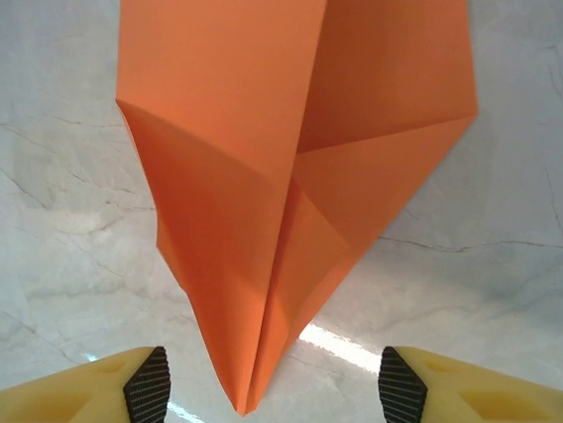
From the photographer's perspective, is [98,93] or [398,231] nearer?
[398,231]

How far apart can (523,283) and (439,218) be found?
0.030 m

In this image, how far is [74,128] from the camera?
164 mm

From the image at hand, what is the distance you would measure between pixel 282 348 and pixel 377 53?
0.097 meters

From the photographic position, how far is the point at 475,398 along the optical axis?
0.070m

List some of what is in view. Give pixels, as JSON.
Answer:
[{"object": "paper", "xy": [282, 159]}]

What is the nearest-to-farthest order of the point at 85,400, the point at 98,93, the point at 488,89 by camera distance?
the point at 85,400, the point at 488,89, the point at 98,93

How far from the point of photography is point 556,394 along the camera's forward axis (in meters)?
0.067

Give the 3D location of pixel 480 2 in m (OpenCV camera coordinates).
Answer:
(0.054, -0.057, 0.108)

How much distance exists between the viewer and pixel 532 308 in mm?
114

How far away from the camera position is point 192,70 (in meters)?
0.127

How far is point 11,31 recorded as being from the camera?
169 mm

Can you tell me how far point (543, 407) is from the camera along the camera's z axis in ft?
0.206

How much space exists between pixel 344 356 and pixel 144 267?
88mm

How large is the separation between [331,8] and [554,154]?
0.074 meters

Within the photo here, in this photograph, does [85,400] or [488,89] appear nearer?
[85,400]

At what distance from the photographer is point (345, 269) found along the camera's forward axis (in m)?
0.129

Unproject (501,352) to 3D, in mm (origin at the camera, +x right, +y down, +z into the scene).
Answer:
(67, 43, 119)
